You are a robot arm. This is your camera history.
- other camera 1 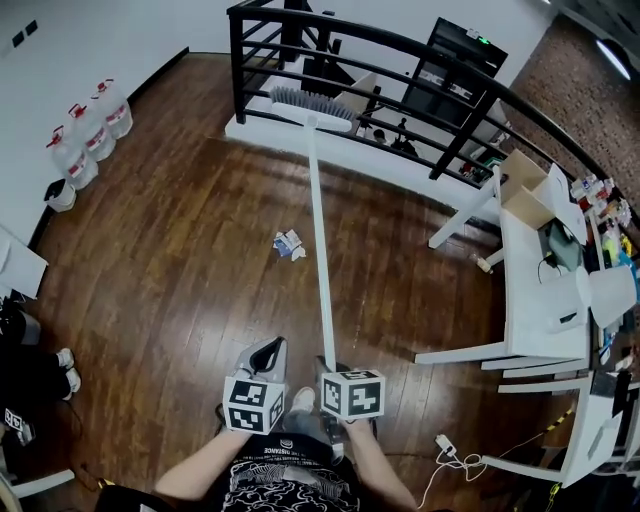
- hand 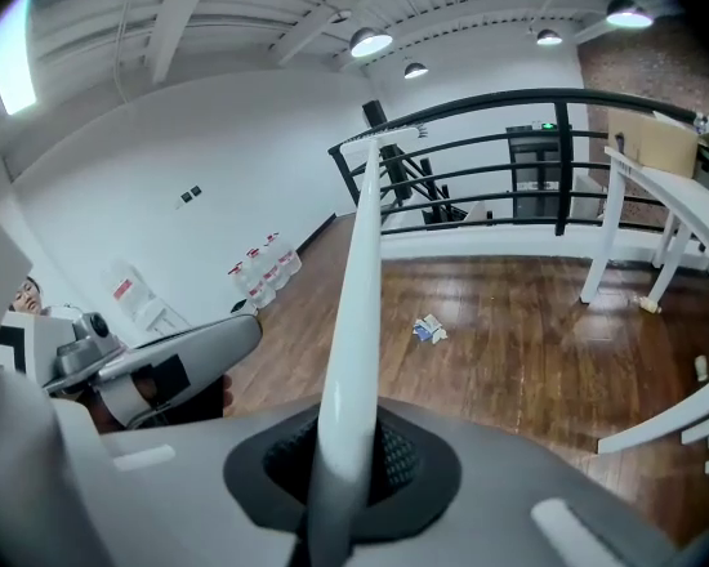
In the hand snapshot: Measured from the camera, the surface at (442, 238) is 1.44 m away.
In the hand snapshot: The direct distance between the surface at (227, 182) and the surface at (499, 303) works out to 2.68 m.
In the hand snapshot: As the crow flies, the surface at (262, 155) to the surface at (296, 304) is 1.98 m.
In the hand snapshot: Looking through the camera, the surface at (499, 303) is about 0.93 m away.
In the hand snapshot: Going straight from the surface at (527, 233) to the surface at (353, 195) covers 1.32 m.
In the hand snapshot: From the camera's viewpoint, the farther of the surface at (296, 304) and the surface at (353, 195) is the surface at (296, 304).
